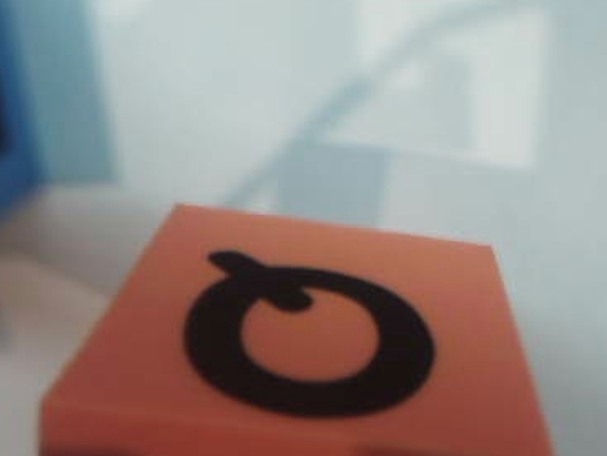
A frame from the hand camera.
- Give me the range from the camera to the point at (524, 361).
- Approximately 8.5 cm
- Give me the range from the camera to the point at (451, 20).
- Approximately 13.7 cm
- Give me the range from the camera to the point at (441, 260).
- Approximately 10.6 cm
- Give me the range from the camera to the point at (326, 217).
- Approximately 15.8 cm
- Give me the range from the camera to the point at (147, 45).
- Approximately 14.7 cm
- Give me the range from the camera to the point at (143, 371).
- Approximately 7.8 cm
